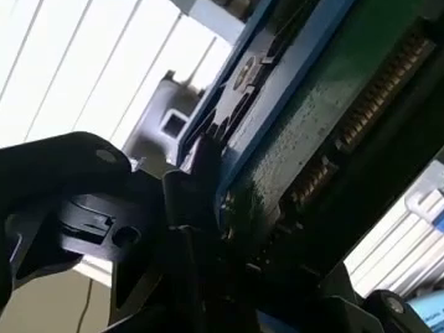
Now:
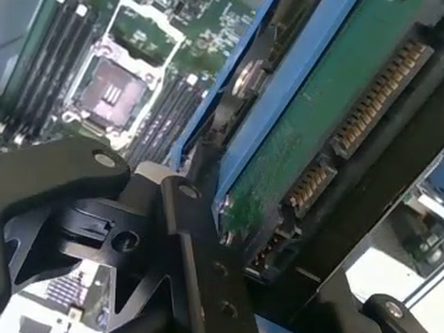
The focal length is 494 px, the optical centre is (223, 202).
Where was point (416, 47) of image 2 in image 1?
moved
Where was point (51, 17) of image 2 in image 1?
out of view
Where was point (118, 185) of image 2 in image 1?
on the gripper
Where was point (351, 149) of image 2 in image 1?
moved
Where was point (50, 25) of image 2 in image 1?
out of view
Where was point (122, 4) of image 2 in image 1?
out of view
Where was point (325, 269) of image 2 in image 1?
on the gripper
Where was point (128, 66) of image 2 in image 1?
out of view
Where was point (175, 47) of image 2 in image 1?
out of view
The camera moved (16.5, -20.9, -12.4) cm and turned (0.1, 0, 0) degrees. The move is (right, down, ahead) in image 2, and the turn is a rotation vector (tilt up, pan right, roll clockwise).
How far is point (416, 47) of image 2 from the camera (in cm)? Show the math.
In image 1: it moved, so can't triangulate
Depth by eye ≈ 9.0 cm
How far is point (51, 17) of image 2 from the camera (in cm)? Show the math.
In image 1: out of view, so can't triangulate
Depth by eye ≈ 46.2 cm
